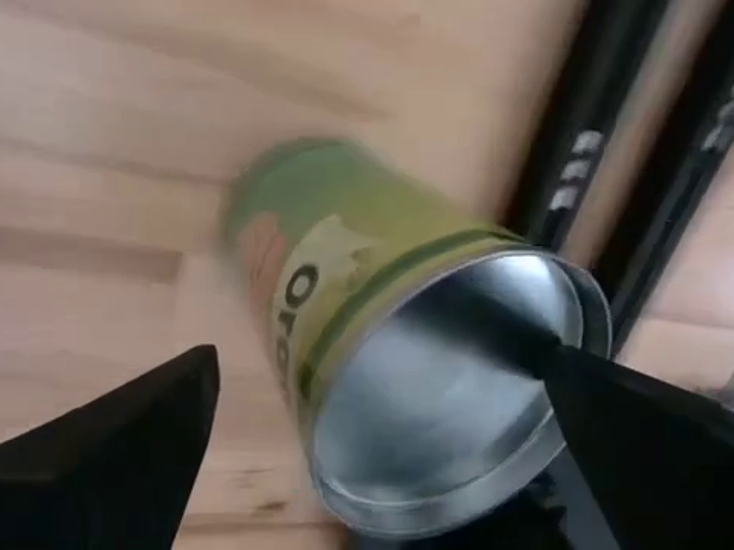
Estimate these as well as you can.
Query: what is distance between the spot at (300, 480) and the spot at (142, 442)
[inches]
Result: 7 in
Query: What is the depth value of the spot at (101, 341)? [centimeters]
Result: 18 cm
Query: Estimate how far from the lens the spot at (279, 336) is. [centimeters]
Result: 12 cm
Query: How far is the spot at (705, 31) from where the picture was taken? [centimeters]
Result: 19 cm
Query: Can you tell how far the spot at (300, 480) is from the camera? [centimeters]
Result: 24 cm
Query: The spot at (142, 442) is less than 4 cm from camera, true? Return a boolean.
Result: false
